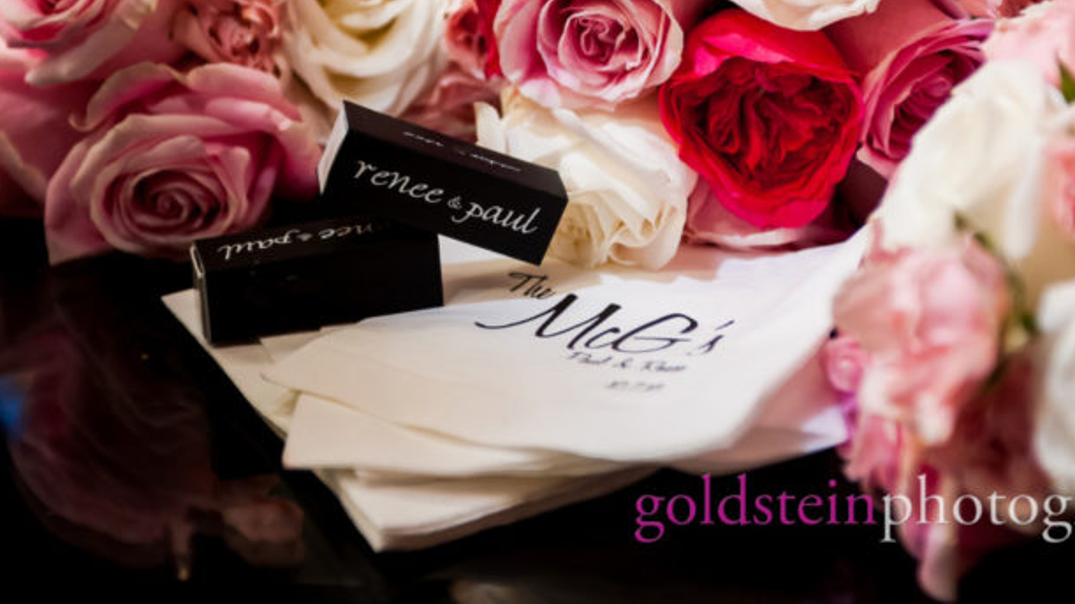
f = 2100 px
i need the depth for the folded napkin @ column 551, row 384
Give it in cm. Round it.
46 centimeters
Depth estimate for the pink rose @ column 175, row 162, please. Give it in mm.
528 millimeters
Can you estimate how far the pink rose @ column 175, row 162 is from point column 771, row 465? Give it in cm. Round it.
17 centimeters
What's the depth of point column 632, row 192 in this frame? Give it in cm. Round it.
51 centimeters
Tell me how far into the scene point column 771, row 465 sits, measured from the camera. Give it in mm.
454 millimeters
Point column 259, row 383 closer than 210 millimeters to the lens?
nope
